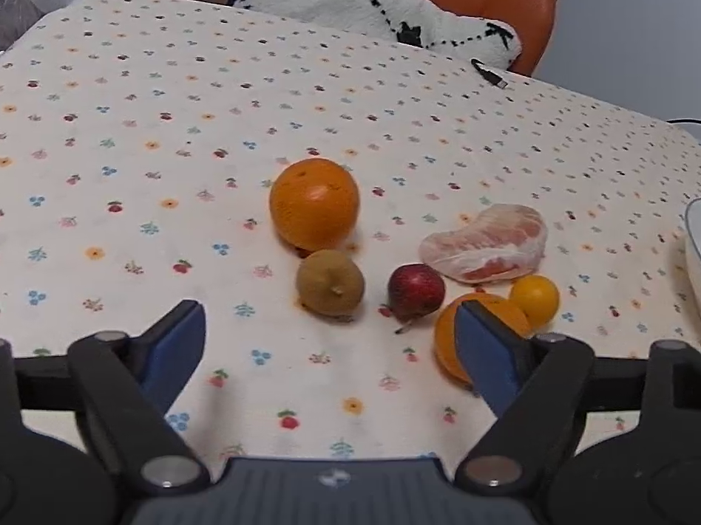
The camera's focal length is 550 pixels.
is the brown kiwi-like fruit @ (331, 285) thinner than 0.05 metres across
Answer yes or no. Yes
distance camera the orange @ (315, 195) 0.233 metres
Farther one, the peeled segment @ (504, 241) or the brown kiwi-like fruit @ (331, 285)? The peeled segment
